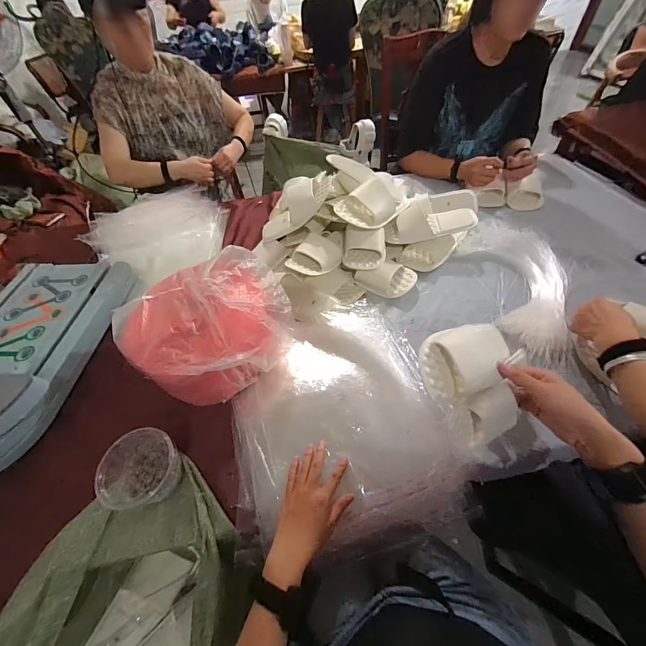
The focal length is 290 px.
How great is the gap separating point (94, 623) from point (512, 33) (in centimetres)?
161.9

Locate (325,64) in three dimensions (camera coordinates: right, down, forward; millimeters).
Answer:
(14, -1665, 1875)

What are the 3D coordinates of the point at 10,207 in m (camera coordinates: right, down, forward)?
(-1.564, -0.576, 1.454)

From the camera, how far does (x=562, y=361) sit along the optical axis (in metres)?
0.56

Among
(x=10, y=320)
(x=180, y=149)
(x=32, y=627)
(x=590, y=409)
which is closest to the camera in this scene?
(x=590, y=409)

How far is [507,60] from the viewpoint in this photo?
33.13 inches

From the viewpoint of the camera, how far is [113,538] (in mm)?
453

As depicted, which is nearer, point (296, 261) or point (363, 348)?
point (363, 348)

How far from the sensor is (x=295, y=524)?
1.319ft

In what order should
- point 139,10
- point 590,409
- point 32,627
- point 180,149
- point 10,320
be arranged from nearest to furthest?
1. point 590,409
2. point 32,627
3. point 10,320
4. point 139,10
5. point 180,149

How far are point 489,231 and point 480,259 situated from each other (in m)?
0.10

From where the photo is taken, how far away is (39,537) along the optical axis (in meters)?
0.45

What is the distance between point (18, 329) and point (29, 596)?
19.80 inches

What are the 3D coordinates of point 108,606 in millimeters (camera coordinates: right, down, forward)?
(-393, 520, 534)

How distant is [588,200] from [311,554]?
43.72 inches

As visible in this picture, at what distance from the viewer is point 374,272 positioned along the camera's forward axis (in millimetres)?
691

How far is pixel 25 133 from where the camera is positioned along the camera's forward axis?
5.506 feet

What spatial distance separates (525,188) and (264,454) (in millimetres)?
1004

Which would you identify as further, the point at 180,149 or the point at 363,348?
the point at 180,149

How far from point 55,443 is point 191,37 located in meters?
2.67

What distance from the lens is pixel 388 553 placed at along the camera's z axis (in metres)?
0.48

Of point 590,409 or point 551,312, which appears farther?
point 551,312

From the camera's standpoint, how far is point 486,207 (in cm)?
88.4
